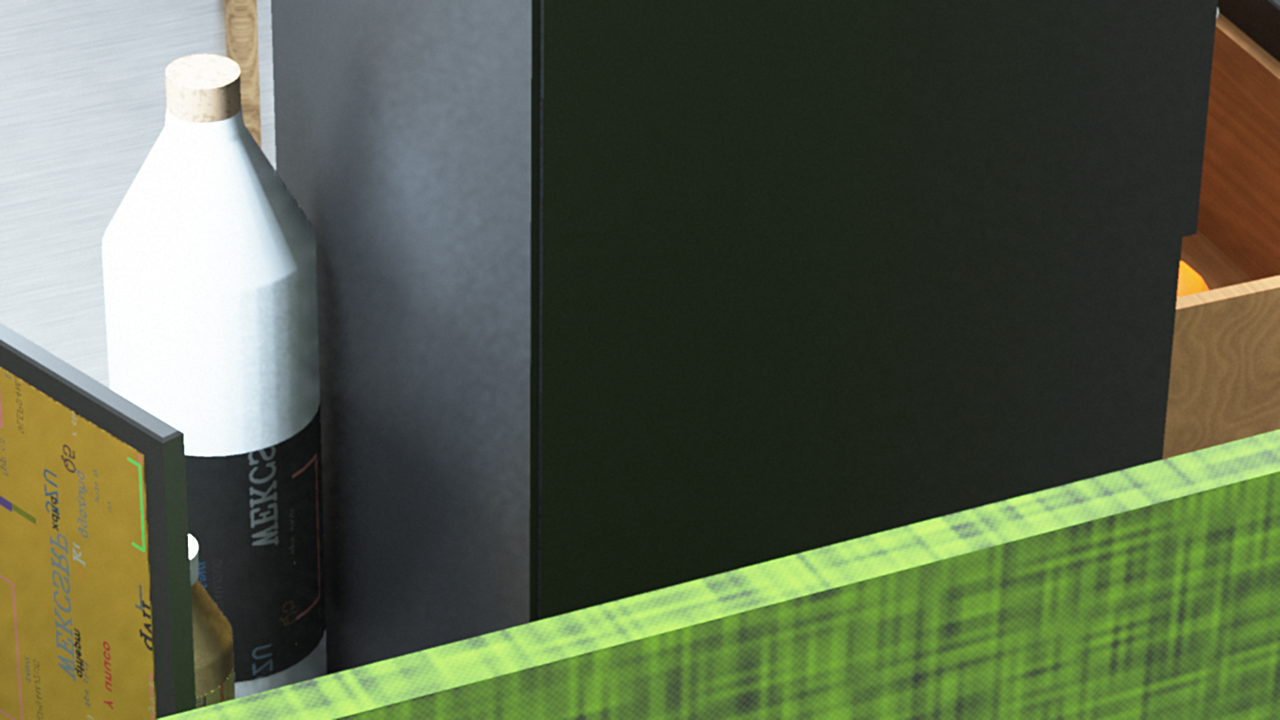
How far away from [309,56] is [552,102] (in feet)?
0.85

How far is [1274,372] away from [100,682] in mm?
627

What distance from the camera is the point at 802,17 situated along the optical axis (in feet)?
5.28

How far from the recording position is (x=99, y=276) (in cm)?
374.4

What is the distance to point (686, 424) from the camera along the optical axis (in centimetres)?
167.9

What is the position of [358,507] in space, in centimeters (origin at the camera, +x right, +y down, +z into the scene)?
(-11.9, 6.2, 187.9)

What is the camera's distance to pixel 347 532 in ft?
6.24

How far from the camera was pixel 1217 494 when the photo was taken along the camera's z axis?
1.33 metres

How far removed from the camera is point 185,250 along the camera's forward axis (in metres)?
1.80

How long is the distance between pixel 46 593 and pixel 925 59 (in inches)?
17.55

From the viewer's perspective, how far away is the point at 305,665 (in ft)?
6.30

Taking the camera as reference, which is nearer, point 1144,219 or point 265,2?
point 1144,219

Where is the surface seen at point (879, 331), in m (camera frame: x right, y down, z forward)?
(0.091, -0.011, 1.695)

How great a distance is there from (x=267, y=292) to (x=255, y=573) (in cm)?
13.5

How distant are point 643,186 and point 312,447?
0.31 metres

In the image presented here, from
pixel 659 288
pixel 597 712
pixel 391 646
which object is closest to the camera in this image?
pixel 597 712

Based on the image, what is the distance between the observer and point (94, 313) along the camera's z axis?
3.69 m

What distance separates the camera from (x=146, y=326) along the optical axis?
5.958 ft

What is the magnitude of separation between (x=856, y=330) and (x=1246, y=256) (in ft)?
1.19

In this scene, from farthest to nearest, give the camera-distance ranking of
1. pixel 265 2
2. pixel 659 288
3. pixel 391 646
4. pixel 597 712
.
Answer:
pixel 265 2 → pixel 391 646 → pixel 659 288 → pixel 597 712

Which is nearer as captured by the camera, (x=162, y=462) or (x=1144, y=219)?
(x=162, y=462)

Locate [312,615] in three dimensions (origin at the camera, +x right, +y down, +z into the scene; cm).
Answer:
(-14.1, 11.0, 191.2)

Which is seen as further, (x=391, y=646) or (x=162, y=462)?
(x=391, y=646)
